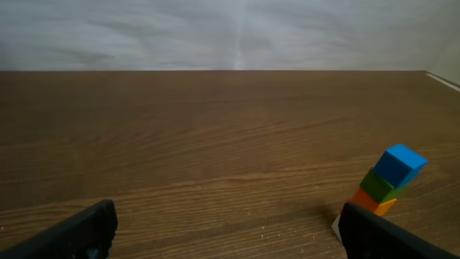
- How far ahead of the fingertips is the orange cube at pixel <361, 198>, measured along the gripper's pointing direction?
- around 13.3 centimetres
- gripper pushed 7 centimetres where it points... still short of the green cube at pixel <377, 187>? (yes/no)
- yes
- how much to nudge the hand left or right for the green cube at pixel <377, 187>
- right by 14.7 centimetres
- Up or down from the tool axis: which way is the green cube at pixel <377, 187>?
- down
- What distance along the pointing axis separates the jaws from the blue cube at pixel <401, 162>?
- around 11.4 centimetres
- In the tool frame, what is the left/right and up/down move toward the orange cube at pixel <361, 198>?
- right by 14.3 centimetres / down by 10.7 centimetres
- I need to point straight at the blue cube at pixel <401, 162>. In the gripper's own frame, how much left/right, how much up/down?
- right by 15.3 centimetres / down by 4.6 centimetres
